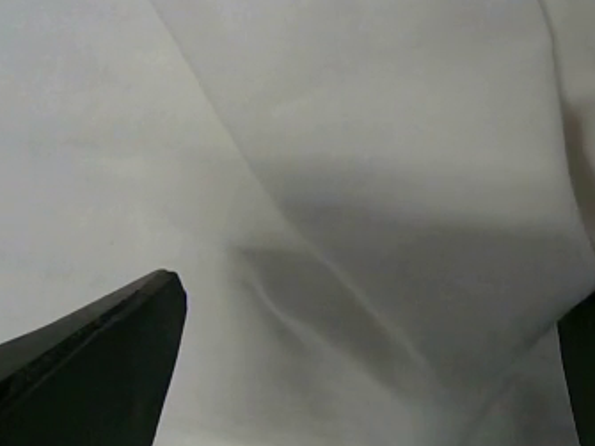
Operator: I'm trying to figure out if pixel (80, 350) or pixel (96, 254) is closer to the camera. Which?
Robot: pixel (80, 350)
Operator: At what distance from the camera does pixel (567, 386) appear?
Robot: 140 mm
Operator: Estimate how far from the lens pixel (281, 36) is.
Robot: 141 mm
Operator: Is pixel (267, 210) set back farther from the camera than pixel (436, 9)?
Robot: yes
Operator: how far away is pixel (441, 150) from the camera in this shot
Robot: 136 mm
